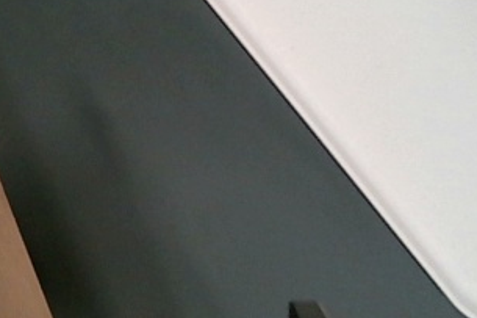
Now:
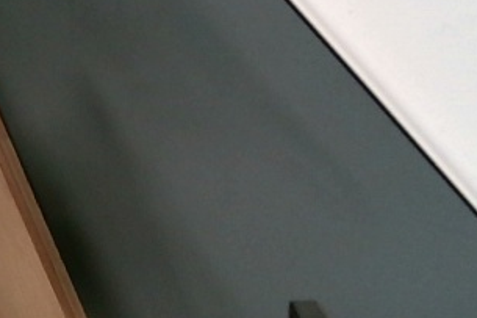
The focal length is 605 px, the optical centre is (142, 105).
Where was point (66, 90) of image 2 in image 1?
[21, 112]
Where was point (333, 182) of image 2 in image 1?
[272, 212]
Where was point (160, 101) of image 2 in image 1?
[110, 126]
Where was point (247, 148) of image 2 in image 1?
[192, 175]
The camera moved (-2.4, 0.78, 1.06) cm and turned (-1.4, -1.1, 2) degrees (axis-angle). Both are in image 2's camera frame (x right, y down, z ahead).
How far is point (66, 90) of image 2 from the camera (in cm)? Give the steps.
Match in image 1: (21, 112)
Lens distortion: small
With the camera's turn undone = (21, 112) rotated by (1.4, 1.1, -2) degrees = (33, 101)
Shift in x = 33 - 66 = -33 px
Pixels from centre = 33 - 142 = -109 px
Depth = (focal length * move right - pixels from centre * move ahead) / shift = (605 * (-2.4) - (-109) * 1.06) / (-33) = (-1452 - (-115.54)) / (-33) = -1336.46 / (-33) = 40.5 cm
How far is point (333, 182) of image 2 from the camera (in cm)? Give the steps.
Match in image 1: (272, 212)
Lens distortion: small
With the camera's turn undone = (272, 212) rotated by (1.4, 1.1, -2) degrees = (287, 192)
Shift in x = 287 - 333 = -46 px
Pixels from centre = 287 - 142 = 145 px
Depth = (focal length * move right - pixels from centre * move ahead) / shift = (605 * (-2.4) - 145 * 1.06) / (-46) = (-1452 - 153.7) / (-46) = -1605.7 / (-46) = 34.9 cm
